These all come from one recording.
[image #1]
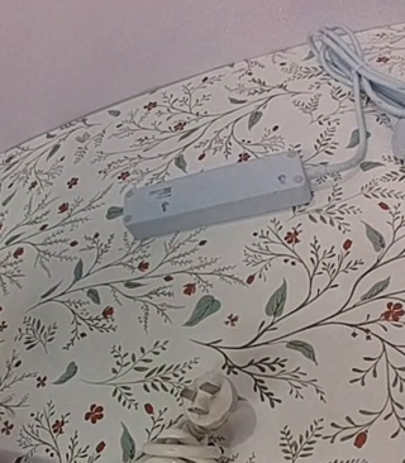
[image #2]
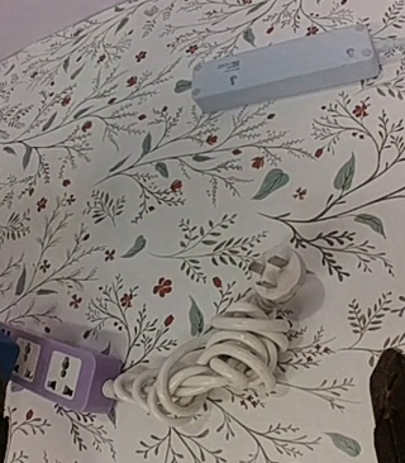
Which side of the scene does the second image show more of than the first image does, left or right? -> left
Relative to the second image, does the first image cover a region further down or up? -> up
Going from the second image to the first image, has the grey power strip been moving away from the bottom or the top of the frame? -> the top
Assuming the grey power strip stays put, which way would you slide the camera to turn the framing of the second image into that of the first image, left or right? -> right
